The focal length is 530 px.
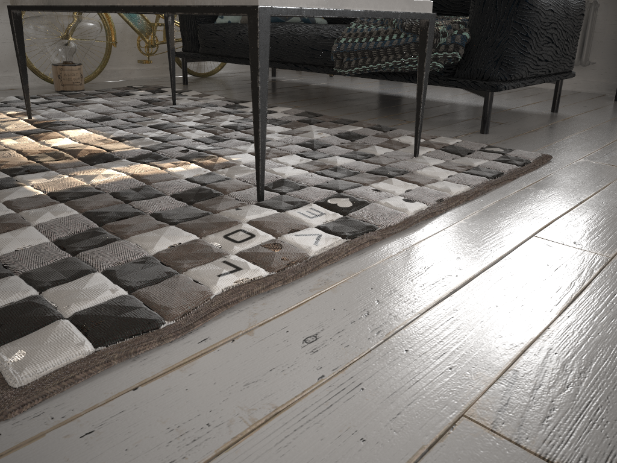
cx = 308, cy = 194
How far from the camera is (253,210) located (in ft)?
3.96

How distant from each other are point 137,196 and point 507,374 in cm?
93

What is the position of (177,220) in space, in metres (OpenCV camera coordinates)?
(-0.28, 0.05, 1.15)

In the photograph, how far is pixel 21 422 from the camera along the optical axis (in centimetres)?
61

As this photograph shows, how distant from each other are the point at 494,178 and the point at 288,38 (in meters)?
1.64

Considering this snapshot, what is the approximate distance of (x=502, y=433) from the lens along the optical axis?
23.9 inches

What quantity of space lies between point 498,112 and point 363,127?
947 mm

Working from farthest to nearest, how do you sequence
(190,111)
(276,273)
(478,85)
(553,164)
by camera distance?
(190,111) > (478,85) > (553,164) > (276,273)

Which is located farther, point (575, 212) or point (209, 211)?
point (575, 212)

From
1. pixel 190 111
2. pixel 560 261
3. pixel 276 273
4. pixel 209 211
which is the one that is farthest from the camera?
pixel 190 111

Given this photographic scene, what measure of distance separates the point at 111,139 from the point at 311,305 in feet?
4.32

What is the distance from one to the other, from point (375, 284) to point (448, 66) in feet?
5.25

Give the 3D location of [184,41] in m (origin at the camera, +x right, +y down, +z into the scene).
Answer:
(-0.82, -1.00, 3.50)

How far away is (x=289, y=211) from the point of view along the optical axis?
121 cm

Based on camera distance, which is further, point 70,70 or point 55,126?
point 70,70

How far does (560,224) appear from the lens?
1239mm

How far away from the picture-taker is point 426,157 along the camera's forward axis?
1.77 meters

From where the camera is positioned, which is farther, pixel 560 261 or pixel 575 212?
pixel 575 212

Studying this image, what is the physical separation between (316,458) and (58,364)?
35cm

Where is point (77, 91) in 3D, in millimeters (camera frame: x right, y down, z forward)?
(-1346, -604, 3105)

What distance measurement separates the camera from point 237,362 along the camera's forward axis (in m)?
0.72

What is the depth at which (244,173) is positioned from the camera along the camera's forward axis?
152cm

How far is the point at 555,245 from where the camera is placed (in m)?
1.12
